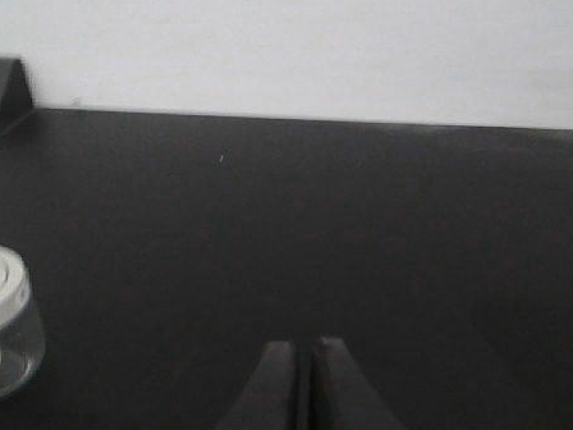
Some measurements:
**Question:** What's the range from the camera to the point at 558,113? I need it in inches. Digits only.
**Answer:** 30.7

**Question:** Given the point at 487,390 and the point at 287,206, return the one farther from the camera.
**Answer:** point at 287,206

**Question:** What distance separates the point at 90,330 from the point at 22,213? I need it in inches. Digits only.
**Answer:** 7.9

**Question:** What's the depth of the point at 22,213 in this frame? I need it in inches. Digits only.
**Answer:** 24.6

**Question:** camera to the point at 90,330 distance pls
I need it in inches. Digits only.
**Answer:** 18.9

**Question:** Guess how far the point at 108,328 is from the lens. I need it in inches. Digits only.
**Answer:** 19.0

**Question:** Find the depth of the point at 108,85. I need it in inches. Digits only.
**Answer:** 32.8

